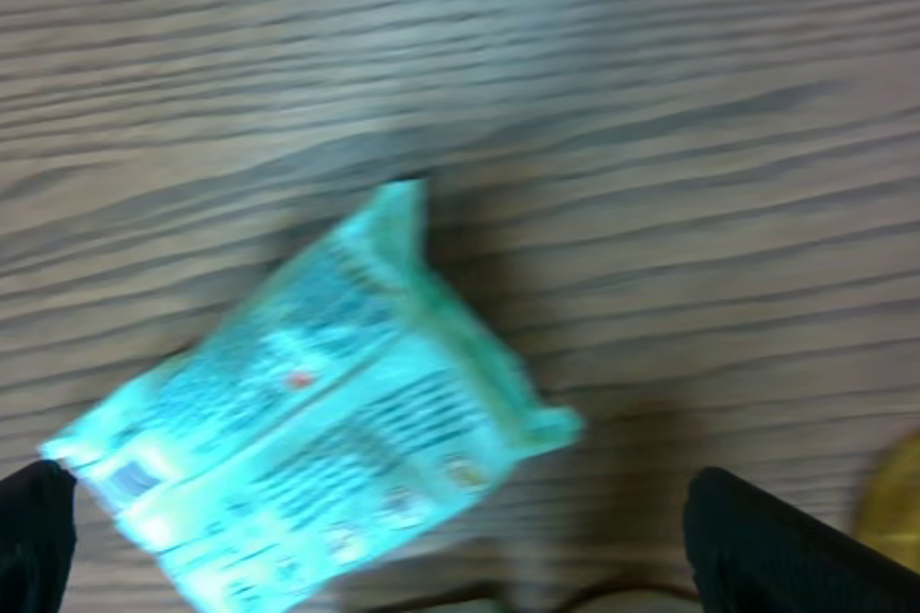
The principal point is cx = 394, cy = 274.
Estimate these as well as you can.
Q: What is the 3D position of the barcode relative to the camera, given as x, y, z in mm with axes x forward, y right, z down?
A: (157, -69, 54)
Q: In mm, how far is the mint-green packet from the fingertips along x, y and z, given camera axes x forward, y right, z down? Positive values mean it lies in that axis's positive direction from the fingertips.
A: (51, -16, 2)
